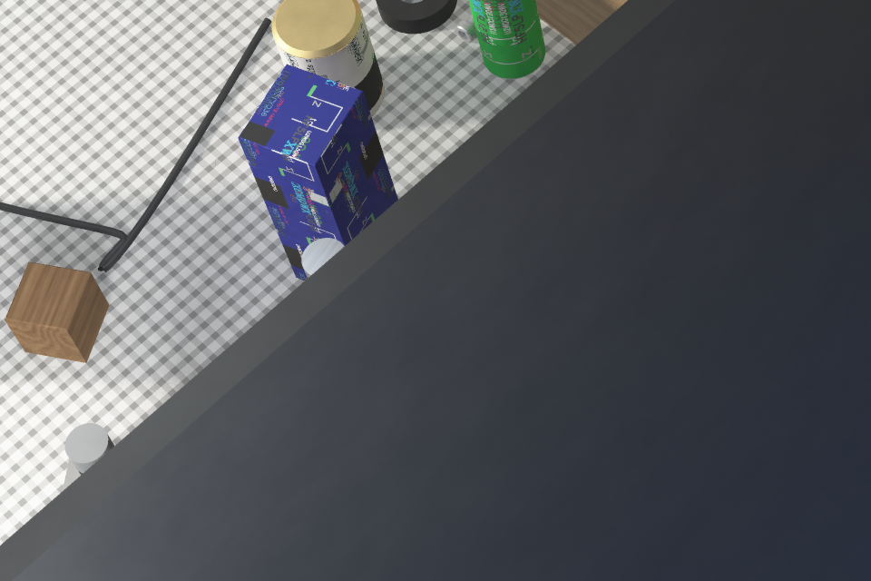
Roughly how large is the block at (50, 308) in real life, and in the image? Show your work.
Physical span ≈ 7.3 cm
Opposite edges: (15, 295), (99, 328)
Span in the image = √((99 - 15)² + (328 - 295)²) = 90 px
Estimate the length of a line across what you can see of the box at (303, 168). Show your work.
Physical span ≈ 9.7 cm
Opposite edges: (258, 187), (377, 138)
Span in the image = √((377 - 258)² + (187 - 138)²) = 129 px
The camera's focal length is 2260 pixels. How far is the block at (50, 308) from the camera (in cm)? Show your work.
Depth = focal length · physical span / span in the image = 2260 · 7.3 / 90 = 183.3 cm
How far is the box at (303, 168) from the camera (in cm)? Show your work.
Depth = focal length · physical span / span in the image = 2260 · 9.7 / 129 = 169.9 cm
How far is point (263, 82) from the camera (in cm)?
193.0
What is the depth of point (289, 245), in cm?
177.3
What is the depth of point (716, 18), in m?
1.283
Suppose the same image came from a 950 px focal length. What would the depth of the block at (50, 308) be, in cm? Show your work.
Depth = focal length · physical span / span in the image = 950 · 7.3 / 90 = 77.1 cm
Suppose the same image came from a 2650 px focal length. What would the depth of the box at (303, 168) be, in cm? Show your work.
Depth = focal length · physical span / span in the image = 2650 · 9.7 / 129 = 199.3 cm
